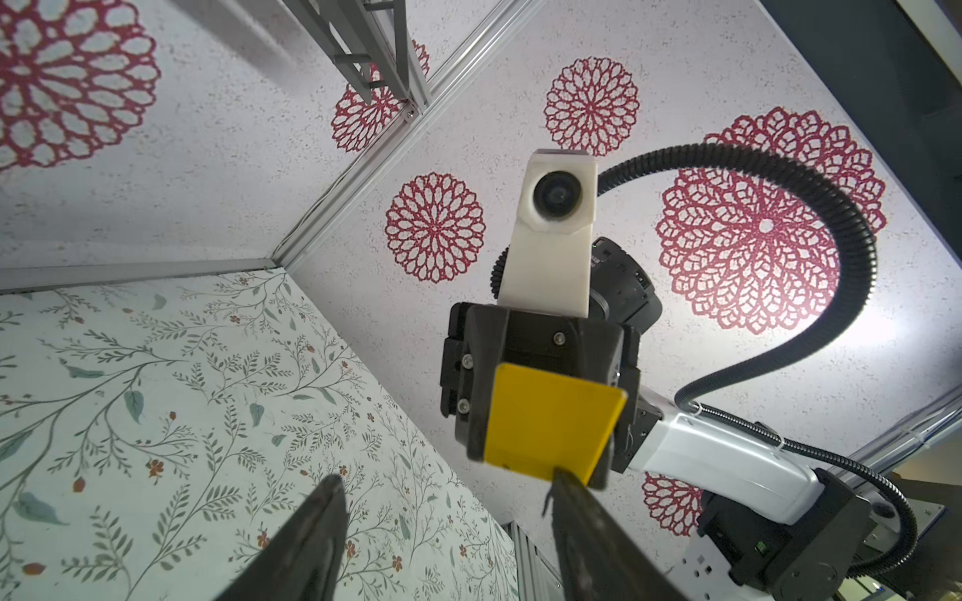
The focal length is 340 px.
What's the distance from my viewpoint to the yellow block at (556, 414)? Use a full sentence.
Relative to the camera, the yellow block at (556, 414) sits at a depth of 8.4 centimeters.
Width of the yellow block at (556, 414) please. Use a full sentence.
The breadth of the yellow block at (556, 414) is about 2.9 centimeters.
